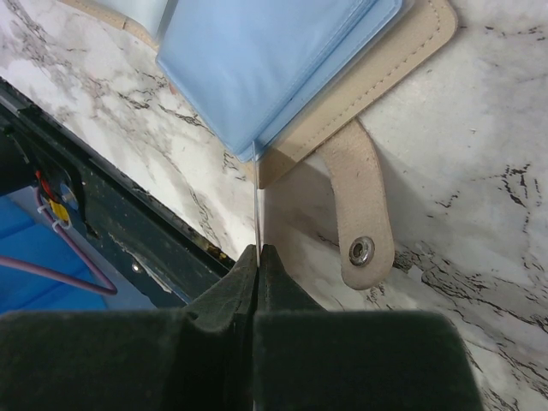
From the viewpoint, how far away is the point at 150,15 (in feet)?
0.50

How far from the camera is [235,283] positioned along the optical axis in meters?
0.10

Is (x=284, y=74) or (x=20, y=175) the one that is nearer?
(x=284, y=74)

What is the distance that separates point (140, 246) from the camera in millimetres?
299

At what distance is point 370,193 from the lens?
0.373 ft

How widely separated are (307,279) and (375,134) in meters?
0.09

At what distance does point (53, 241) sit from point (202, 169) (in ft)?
1.28

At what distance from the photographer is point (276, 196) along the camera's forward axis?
0.16 m

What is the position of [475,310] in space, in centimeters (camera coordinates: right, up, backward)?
(7.4, -3.8, -12.3)

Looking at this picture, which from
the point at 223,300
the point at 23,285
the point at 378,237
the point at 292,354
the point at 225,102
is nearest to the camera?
the point at 292,354

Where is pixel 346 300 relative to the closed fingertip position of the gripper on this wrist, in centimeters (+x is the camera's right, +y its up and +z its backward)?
(4.0, -2.6, -1.6)

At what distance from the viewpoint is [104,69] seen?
20.3 cm

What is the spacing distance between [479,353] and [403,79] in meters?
0.11

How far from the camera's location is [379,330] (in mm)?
32

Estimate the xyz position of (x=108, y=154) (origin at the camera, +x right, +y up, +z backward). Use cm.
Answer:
(-12.8, 4.0, -25.4)

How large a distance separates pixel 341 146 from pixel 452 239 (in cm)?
5.1

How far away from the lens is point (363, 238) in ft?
0.36

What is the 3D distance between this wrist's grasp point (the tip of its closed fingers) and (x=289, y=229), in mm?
23

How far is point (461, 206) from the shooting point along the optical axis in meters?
0.11

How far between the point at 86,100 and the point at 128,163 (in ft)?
0.17

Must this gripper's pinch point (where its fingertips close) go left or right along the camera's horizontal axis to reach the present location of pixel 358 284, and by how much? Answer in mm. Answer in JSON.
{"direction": "right", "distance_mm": 32}

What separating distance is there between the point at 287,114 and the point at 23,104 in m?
0.37

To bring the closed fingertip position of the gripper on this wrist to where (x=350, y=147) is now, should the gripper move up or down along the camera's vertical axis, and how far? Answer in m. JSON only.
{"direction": "up", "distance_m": 0.041}

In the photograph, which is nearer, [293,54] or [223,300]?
[223,300]

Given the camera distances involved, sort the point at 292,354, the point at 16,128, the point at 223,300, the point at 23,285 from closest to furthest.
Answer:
the point at 292,354
the point at 223,300
the point at 16,128
the point at 23,285

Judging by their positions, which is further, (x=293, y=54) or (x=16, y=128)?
(x=16, y=128)

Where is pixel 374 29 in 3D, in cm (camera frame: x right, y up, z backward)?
(2.7, 4.8, -9.0)
